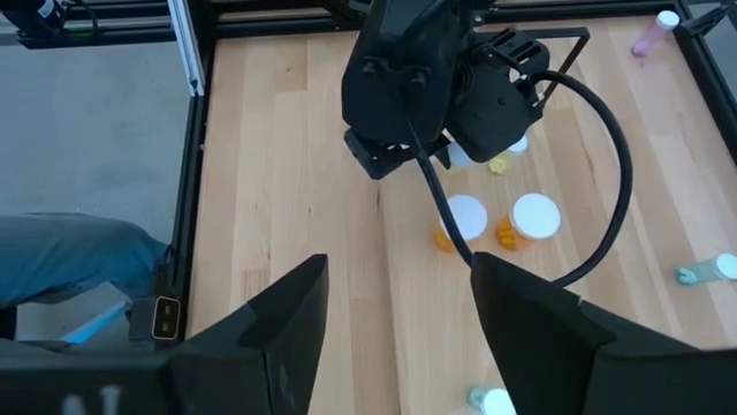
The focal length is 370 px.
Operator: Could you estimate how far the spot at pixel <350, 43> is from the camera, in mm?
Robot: Estimated at 577 millimeters.
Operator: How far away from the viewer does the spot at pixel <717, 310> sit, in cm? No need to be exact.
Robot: I'd say 42 centimeters.
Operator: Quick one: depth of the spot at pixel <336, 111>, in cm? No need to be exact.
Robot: Roughly 53 centimeters.
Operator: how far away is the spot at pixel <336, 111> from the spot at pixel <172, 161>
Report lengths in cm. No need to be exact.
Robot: Close to 113 centimeters.
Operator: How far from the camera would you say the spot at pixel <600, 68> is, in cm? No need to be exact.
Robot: Roughly 55 centimeters from the viewpoint.
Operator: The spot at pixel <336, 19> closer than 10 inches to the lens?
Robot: No.
